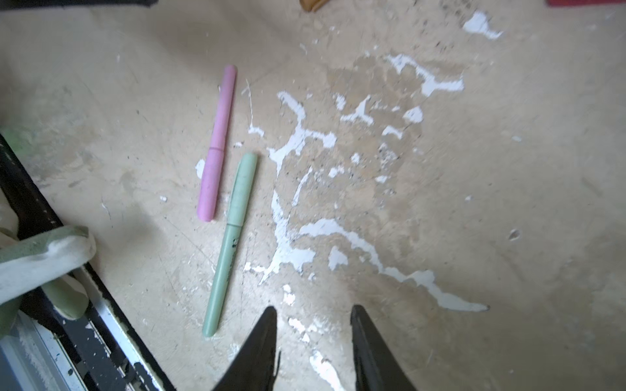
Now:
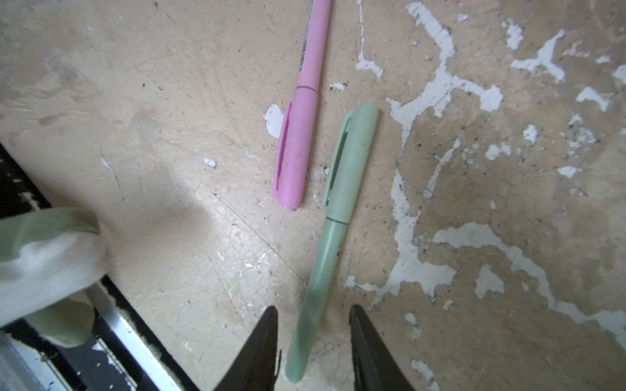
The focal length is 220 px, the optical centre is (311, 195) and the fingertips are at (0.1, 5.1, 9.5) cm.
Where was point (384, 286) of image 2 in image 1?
[269, 267]
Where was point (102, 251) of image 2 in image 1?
[89, 246]
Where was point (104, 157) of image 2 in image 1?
[103, 202]
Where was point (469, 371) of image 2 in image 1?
[328, 324]
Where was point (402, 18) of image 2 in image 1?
[274, 101]
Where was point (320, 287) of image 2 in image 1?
[222, 269]
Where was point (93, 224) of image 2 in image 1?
[85, 232]
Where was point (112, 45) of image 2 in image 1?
[113, 137]
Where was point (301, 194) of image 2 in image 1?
[213, 211]
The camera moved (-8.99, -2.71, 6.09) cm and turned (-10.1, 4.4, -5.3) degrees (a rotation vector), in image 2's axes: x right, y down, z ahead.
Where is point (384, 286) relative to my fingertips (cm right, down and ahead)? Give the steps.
In image 1: (269, 267)
Lens distortion: small
With the camera's turn undone = (269, 267) rotated by (10.1, -4.4, 5.3) degrees = (249, 222)
Disparity in x = 249 − 384 = -135 px
Pixels from centre = 249 − 311 = -62 px
Depth = (focal length × move right − pixels from centre × move ahead) / disparity = (220 × (-8.99) − (-62) × 6.09) / (-135) = (-1977.8 − (-377.58)) / (-135) = -1600.22 / (-135) = 11.9 cm
Right of the camera ≈ 4.0 cm
Down from the camera ≈ 4.6 cm
Offset = (right, down, depth) − fingertips = (4.0, 4.6, 11.9) − (0.1, 5.1, 9.5) = (3.9, -0.5, 2.4) cm
Would closing now pinch that exact spot? no
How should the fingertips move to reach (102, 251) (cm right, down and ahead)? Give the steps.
In image 1: (89, 246)
Lens distortion: small
With the camera's turn undone = (89, 246) rotated by (10.1, -4.4, 5.3) degrees = (54, 186)
Disparity in y = 186 − 251 = -65 px
Pixels from centre = 186 − 195 = -9 px
Depth = (focal length × move down − pixels from centre × move ahead) / disparity = (220 × (-2.71) − (-9) × 6.09) / (-65) = (-596.2 − (-54.81)) / (-65) = -541.39 / (-65) = 8.3 cm
Right of the camera = (x − centre x) × depth / focal length = (102 − 311) × 8.3 / 220 = -7.9 cm
Down from the camera = (y − centre y) × depth / focal length = (251 − 195) × 8.3 / 220 = 2.1 cm
Offset = (right, down, depth) − fingertips = (-7.9, 2.1, 8.3) − (0.1, 5.1, 9.5) = (-8.0, -3.0, -1.2) cm
Would closing now pinch that exact spot? no
